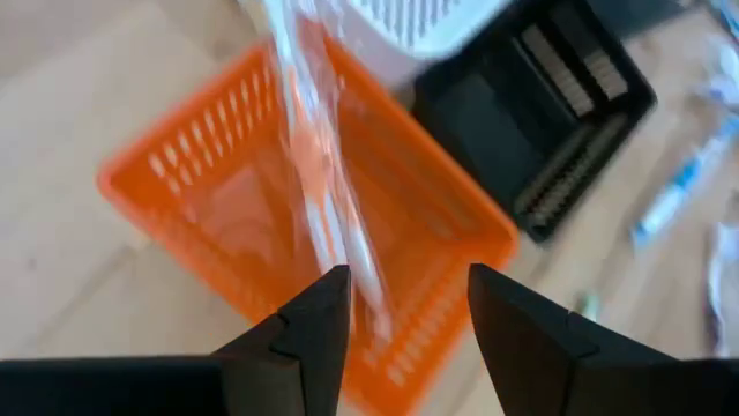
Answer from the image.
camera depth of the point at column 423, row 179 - 19.7cm
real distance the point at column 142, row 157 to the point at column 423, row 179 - 12.7cm
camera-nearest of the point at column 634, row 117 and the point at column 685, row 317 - The point at column 634, row 117
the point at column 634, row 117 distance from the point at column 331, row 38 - 21.0cm
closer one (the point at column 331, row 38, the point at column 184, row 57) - The point at column 331, row 38
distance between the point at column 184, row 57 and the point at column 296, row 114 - 8.8cm
